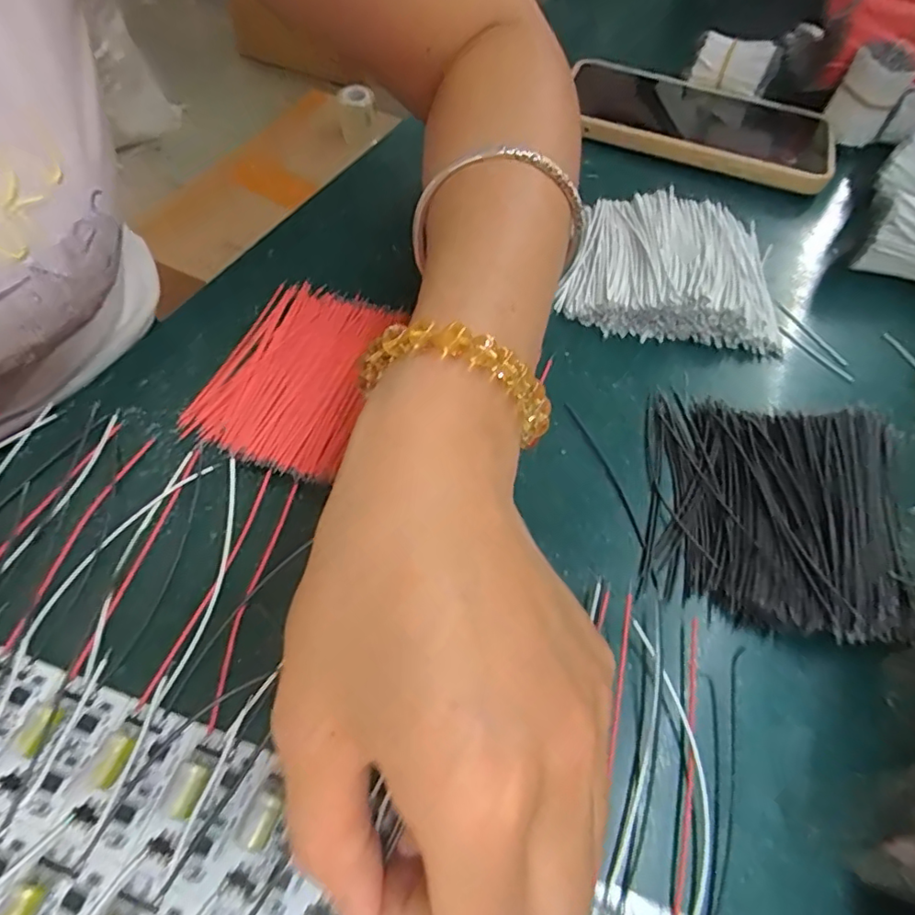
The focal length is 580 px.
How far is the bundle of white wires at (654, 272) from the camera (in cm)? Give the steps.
Edge pixels: (553, 305), (781, 335)
Actual span ~ 11.2 cm
Span in pixels = sqrt((781 - 553)**2 + (335 - 305)**2) = 230 px
Distance = focal length * actual span / span in pixels = 580 * 11.2 / 230 = 28.2 cm
